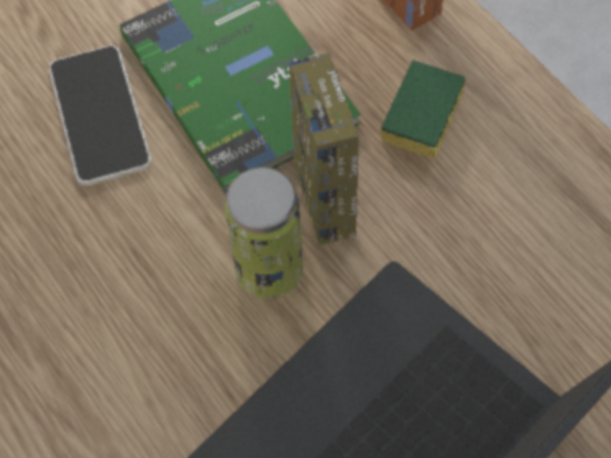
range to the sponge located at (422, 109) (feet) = 4.1
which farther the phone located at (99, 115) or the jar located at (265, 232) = phone
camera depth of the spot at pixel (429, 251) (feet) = 3.9
